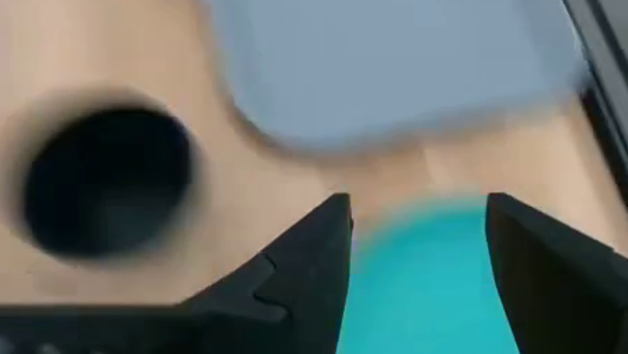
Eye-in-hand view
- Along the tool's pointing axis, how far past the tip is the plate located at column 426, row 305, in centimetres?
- 18.1 cm
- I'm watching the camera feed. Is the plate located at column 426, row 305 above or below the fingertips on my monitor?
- below
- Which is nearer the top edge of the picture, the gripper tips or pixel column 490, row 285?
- the gripper tips
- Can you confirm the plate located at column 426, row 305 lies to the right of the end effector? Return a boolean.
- true
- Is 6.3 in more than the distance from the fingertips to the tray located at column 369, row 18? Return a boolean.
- false
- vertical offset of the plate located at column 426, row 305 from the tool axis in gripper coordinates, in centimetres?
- 17.7 cm down
